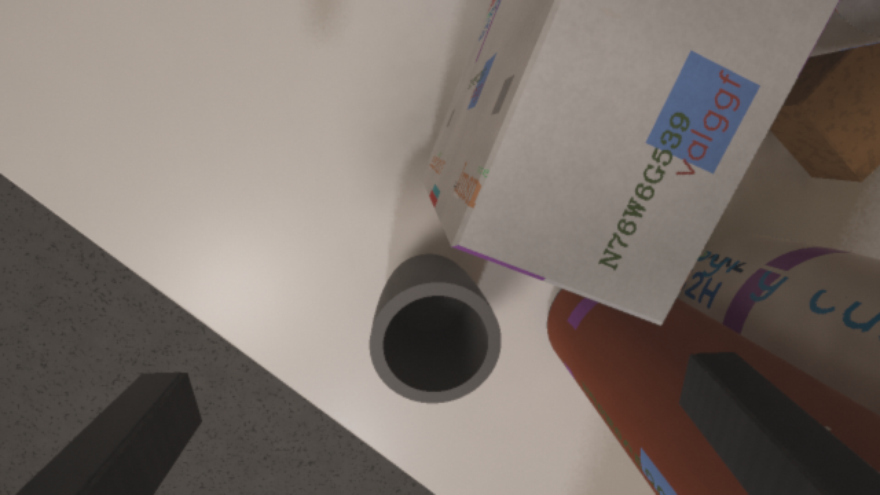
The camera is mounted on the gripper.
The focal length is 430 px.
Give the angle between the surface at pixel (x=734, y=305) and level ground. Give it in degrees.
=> 88°
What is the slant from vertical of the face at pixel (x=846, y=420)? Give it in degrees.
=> 0°
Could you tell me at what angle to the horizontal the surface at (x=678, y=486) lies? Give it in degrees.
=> 90°
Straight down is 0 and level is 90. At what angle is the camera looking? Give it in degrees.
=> 15°
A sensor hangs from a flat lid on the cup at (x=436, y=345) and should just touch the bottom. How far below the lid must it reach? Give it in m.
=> 0.044m
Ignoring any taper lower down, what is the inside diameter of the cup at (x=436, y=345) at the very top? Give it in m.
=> 0.036m
